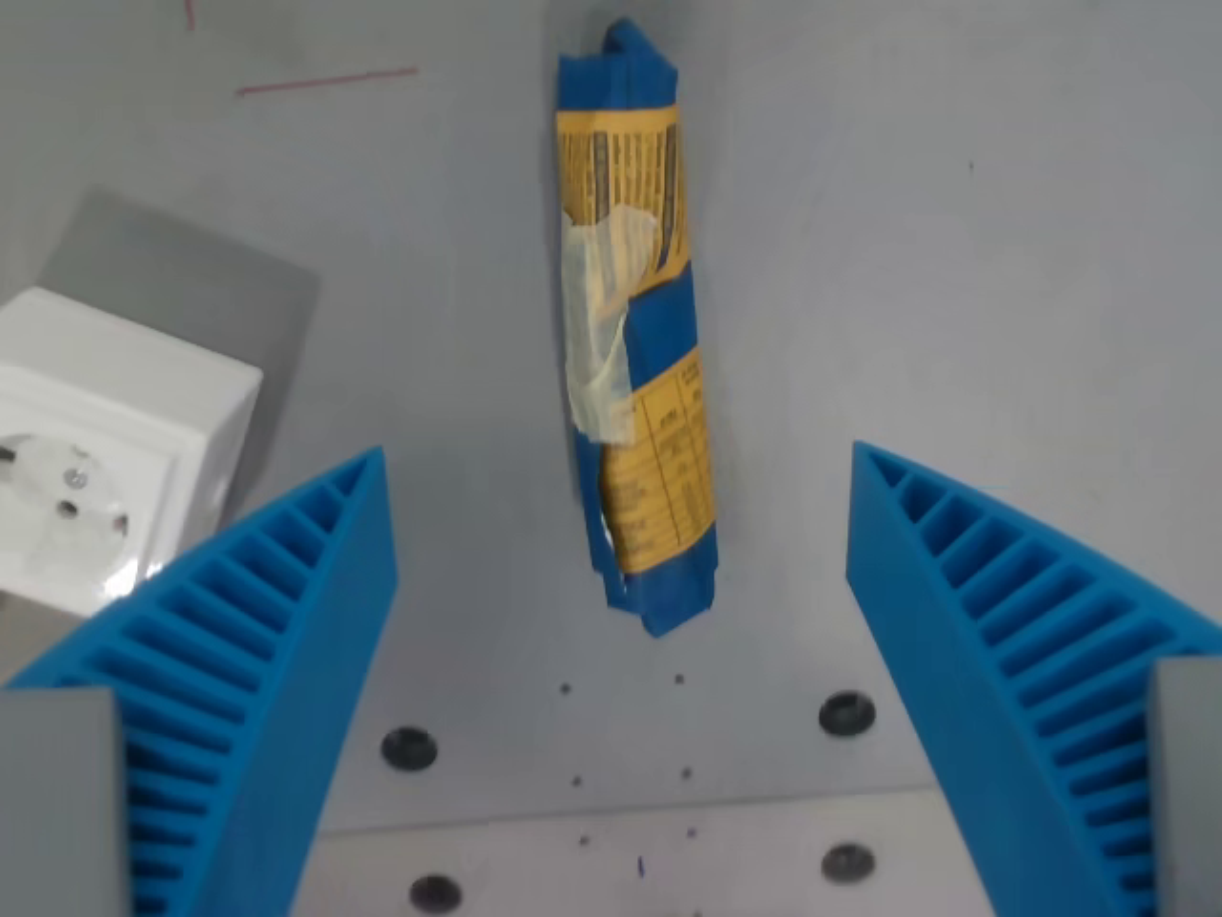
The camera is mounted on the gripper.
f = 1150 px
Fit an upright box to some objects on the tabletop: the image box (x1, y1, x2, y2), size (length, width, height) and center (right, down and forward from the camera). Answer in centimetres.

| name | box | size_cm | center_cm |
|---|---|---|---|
| blue and yellow wrapper | [558, 21, 718, 636] | [15.1, 3.4, 3.5] | [0.6, -3.0, 30.1] |

